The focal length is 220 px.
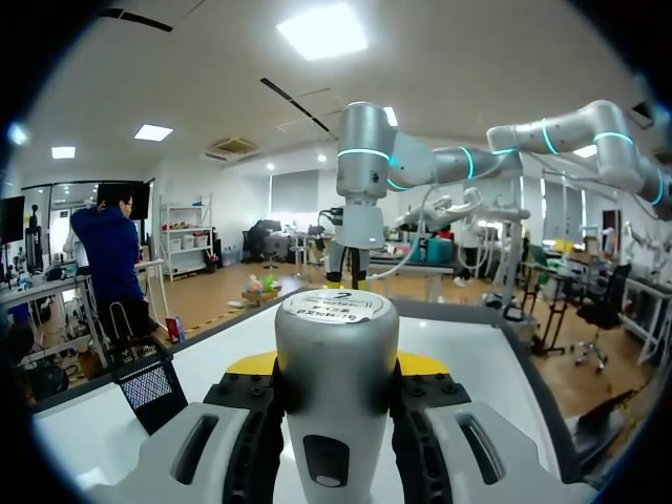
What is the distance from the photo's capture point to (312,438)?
7.1cm

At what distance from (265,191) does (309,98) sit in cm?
380.6

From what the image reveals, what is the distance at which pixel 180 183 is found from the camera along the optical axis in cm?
363.8

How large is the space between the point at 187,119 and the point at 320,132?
7.404ft

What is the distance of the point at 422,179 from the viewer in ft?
1.40

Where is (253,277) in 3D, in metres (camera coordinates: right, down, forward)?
(-1.076, 0.217, 2.571)

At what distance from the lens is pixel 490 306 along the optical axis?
1.83 meters

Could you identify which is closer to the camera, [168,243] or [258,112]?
[258,112]

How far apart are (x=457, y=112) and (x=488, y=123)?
1.915ft

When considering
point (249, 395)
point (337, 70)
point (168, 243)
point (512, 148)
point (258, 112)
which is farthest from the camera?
point (168, 243)

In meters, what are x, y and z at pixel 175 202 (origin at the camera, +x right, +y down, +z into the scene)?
(-3.499, -1.225, 3.624)

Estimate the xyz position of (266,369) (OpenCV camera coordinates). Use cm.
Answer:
(-3.2, 4.7, 8.3)

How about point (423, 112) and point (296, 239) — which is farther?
point (296, 239)

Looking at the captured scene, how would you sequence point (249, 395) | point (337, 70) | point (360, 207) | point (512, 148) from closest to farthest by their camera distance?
point (249, 395)
point (360, 207)
point (512, 148)
point (337, 70)

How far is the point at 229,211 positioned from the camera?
4849 mm

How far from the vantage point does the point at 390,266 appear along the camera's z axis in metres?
1.44

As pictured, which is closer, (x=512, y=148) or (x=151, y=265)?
(x=512, y=148)

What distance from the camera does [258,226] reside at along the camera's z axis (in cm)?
529.0

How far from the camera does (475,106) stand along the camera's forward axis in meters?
1.97

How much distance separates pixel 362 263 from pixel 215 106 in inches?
121.50

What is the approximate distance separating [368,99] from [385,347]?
3041 millimetres

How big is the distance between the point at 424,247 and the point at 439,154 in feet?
3.48

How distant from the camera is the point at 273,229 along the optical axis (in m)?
5.40
